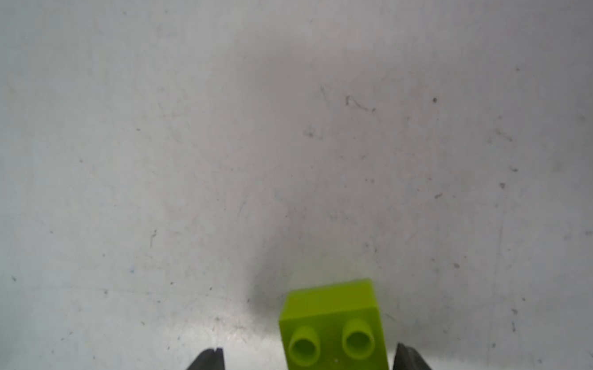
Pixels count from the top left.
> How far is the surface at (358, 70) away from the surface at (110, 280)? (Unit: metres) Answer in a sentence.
The distance is about 0.120 m.
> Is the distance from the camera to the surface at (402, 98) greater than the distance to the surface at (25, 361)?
No
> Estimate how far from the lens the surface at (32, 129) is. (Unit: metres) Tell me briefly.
Roughly 0.117 m.
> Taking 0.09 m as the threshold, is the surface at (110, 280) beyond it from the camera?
Yes
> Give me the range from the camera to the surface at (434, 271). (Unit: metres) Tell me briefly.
Roughly 0.103 m from the viewpoint.
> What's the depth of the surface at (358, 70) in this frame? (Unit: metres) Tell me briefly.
Depth: 0.100 m.
